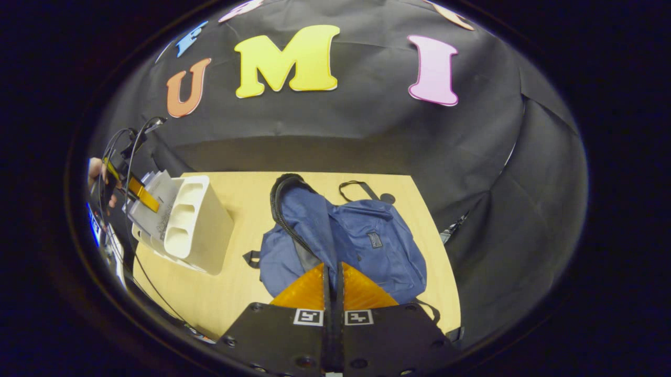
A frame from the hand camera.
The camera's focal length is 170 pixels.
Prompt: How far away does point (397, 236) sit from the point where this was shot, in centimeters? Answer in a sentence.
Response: The image puts point (397, 236) at a depth of 35.2 centimeters.

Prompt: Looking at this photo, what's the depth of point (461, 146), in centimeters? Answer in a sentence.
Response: Along the camera's viewing axis, point (461, 146) is 41.8 centimeters out.

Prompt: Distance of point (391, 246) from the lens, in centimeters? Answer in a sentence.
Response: Point (391, 246) has a depth from the camera of 33.5 centimeters.

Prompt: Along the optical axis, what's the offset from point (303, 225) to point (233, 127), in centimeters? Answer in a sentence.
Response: Along the viewing axis, point (233, 127) lies beyond point (303, 225) by 26.7 centimeters.

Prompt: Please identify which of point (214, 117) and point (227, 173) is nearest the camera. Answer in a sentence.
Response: Of point (214, 117) and point (227, 173), the one in front from the camera's view is point (214, 117).

